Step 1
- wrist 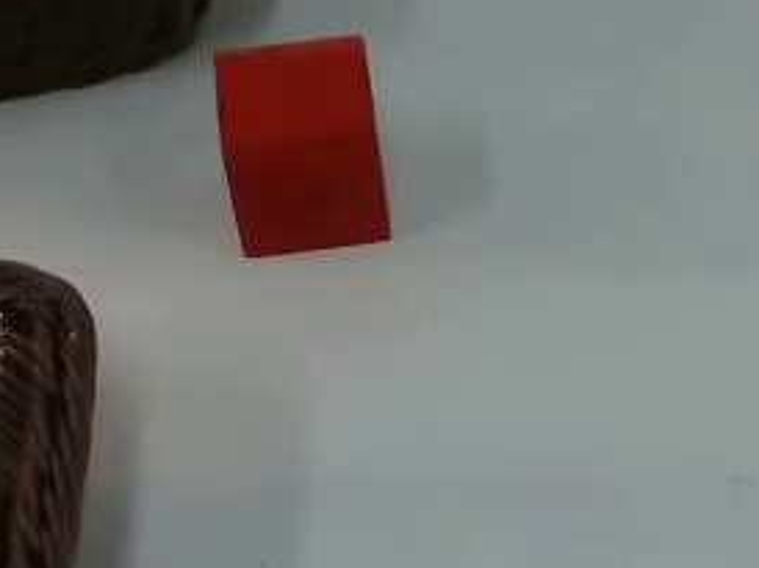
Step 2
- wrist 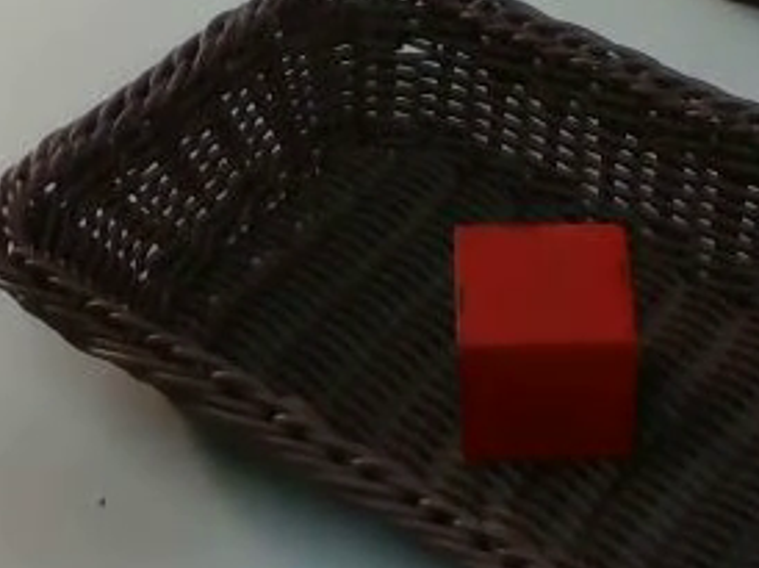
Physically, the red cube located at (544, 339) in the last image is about 6.9 centimetres in length.
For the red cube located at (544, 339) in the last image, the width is 4.9 centimetres.
